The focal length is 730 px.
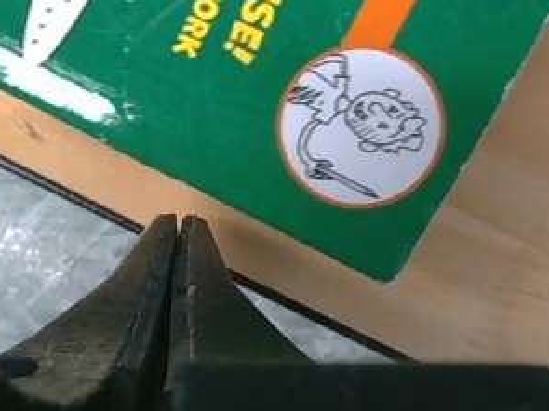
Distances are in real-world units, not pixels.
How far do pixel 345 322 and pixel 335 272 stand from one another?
12mm

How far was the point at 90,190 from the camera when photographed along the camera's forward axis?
0.553 feet

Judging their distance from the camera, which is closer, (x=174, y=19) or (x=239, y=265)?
(x=174, y=19)

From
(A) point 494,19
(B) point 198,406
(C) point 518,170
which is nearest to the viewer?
(B) point 198,406

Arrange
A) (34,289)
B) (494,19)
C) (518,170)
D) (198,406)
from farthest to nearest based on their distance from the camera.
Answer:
(34,289), (518,170), (494,19), (198,406)

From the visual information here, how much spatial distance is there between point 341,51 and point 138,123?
0.03 meters

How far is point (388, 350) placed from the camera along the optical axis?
0.18m

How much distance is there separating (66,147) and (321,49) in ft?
0.28

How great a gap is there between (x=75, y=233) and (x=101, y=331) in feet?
0.86

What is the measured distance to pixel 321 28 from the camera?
10.1cm

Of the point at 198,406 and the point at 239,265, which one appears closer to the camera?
the point at 198,406

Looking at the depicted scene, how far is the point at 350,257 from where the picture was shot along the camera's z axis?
109 mm

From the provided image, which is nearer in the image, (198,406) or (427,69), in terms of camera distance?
(198,406)

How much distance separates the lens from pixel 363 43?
10.1 cm

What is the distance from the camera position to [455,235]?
174mm

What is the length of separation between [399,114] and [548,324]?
0.316 feet

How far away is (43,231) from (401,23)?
270 mm

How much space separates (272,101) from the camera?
10.3 cm

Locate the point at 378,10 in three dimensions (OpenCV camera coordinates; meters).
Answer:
(0.014, -0.027, 0.100)

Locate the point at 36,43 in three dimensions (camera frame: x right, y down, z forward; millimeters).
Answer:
(-34, -23, 101)

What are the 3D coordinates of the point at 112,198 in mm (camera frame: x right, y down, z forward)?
(-38, -2, 169)

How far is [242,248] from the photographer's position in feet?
0.56

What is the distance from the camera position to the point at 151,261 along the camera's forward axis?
11.5 cm
